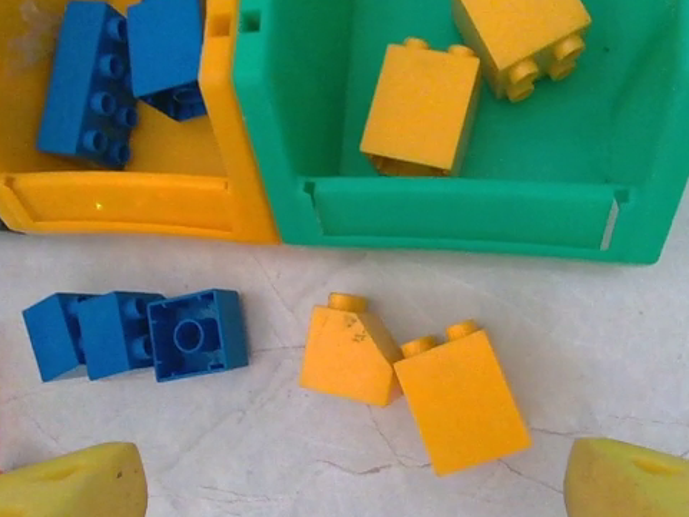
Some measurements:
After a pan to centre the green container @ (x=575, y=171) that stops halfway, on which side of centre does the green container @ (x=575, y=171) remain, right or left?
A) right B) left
A)
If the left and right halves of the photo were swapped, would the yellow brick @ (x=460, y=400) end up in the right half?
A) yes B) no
B)
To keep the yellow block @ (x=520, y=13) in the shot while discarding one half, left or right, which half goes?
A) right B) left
B)
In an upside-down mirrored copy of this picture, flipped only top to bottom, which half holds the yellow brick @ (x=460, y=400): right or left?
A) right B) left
A)
